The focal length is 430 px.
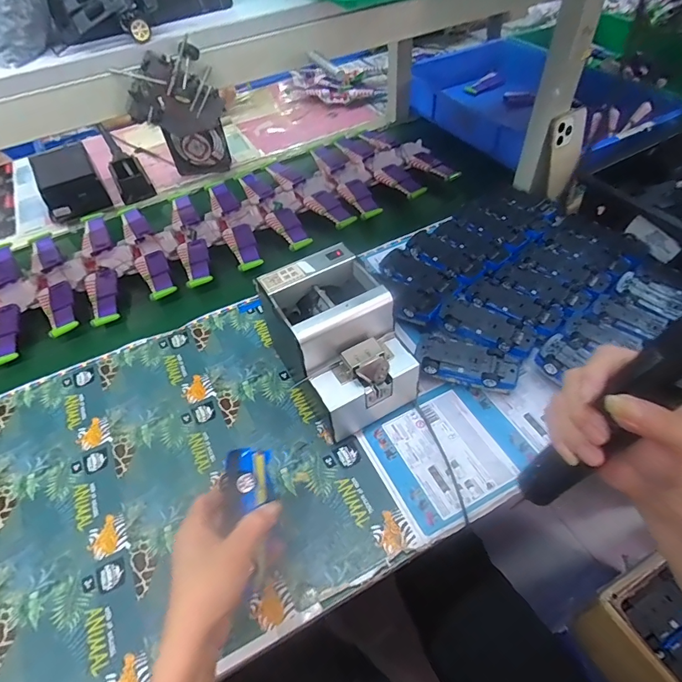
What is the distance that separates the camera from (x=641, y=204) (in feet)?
2.100

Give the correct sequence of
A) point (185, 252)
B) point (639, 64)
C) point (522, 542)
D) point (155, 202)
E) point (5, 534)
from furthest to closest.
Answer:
1. point (639, 64)
2. point (522, 542)
3. point (155, 202)
4. point (185, 252)
5. point (5, 534)

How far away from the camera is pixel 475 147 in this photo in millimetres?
952

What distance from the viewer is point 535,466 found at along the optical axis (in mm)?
360

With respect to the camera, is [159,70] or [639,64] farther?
[639,64]

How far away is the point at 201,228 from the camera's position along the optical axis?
0.805m

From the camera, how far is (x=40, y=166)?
34.54 inches

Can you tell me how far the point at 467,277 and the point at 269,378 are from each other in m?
0.333

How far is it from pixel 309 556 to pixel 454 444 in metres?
0.210

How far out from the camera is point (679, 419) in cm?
26.8

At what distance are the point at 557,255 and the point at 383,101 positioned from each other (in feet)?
2.509

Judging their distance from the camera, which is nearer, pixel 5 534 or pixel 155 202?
pixel 5 534

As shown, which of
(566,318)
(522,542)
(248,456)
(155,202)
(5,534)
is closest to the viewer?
(248,456)

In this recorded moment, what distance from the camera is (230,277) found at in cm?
76.4

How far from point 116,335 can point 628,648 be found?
31.12 inches

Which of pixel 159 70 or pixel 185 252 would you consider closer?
pixel 159 70

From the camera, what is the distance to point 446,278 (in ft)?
2.158

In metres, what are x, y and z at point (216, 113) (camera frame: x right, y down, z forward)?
(-0.137, -0.250, 0.473)

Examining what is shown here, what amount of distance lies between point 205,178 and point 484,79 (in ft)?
2.687

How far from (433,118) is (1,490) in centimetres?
110.4

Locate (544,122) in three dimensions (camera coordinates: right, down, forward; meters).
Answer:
(0.342, -0.368, 0.725)

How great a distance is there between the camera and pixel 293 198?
86.7 centimetres

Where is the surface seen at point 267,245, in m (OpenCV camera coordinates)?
(-0.137, -0.177, 0.797)
